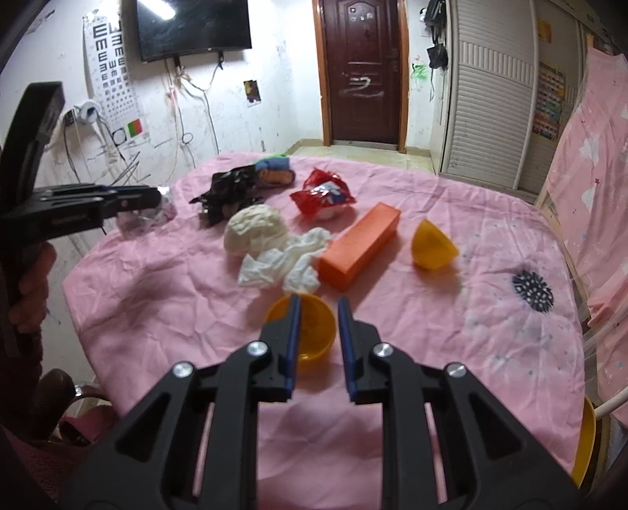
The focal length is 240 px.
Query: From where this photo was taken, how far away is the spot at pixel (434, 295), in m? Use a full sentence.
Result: From the viewpoint of this photo, the spot at pixel (434, 295) is 0.165 m away.
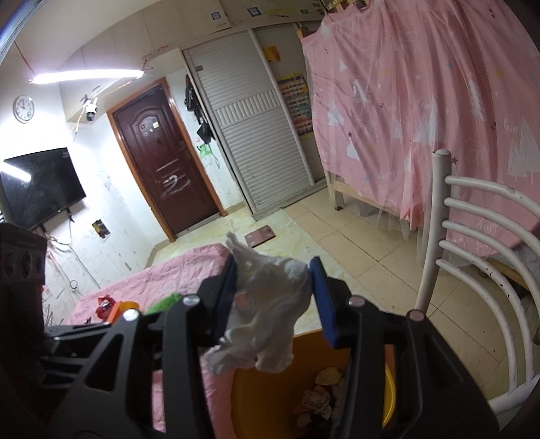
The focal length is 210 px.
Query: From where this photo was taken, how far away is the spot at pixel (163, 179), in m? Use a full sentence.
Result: From the viewpoint of this photo, the spot at pixel (163, 179) is 2.447 m away.
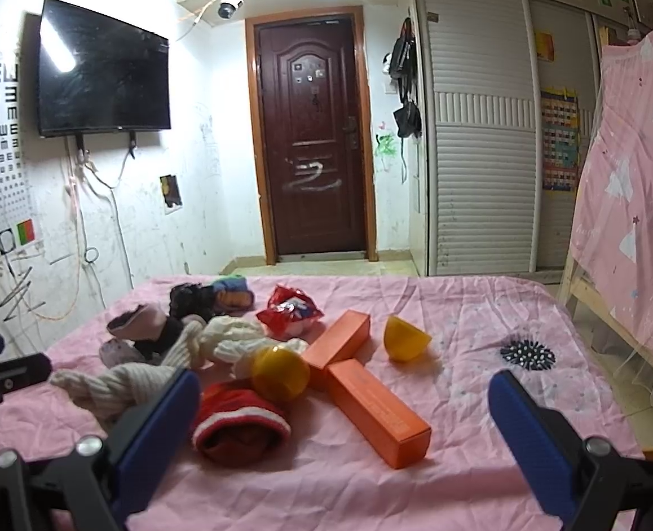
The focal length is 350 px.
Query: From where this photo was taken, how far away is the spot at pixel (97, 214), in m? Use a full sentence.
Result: From the viewpoint of this photo, the spot at pixel (97, 214) is 1.231 m away.
